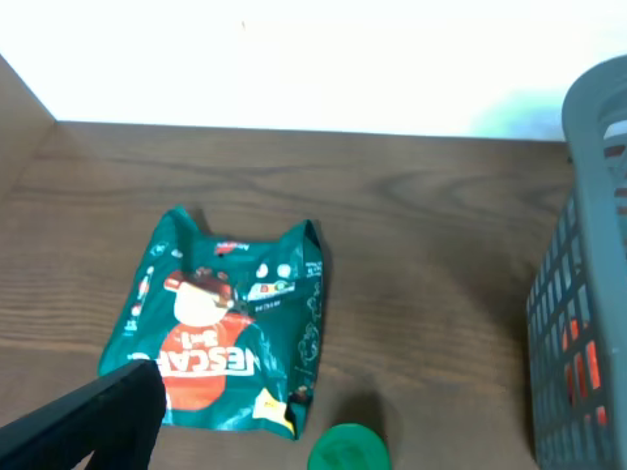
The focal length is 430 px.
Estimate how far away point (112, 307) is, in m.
0.49
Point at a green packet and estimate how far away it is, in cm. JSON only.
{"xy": [222, 312], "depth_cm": 38.4}
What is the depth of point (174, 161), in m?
0.61
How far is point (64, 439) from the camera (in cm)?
6.5
